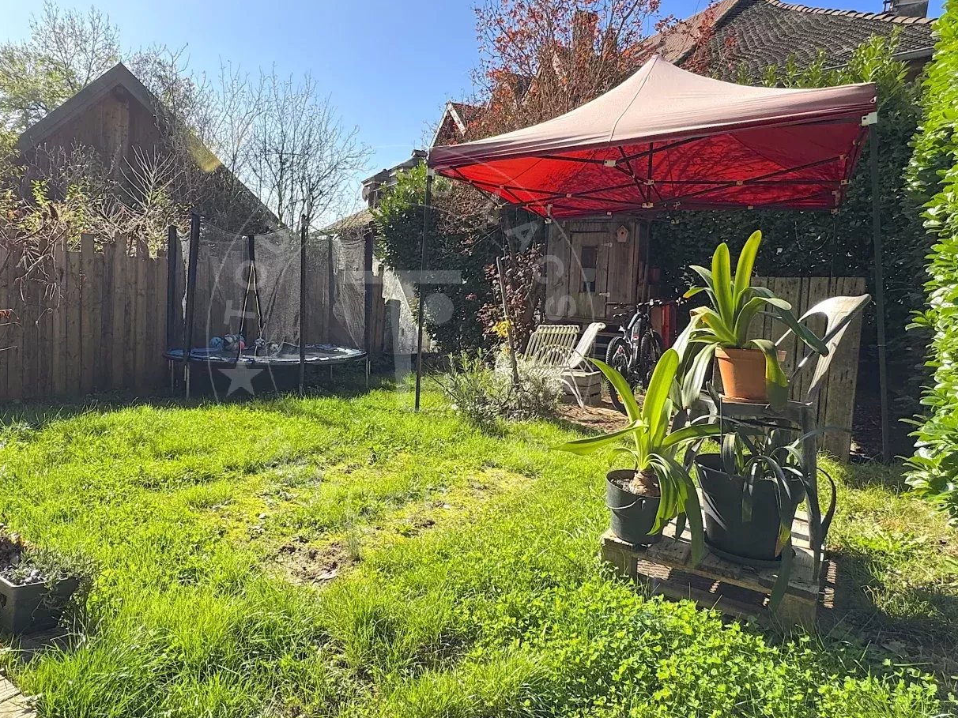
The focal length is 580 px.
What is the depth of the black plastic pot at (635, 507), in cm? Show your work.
Opposite edges: (630, 469), (630, 544)
True size ≈ 30.2 cm
Apparent size = 544 - 469 = 75 px
Depth = focal length · true size / apparent size = 580 · 30.2 / 75 = 233.5 cm
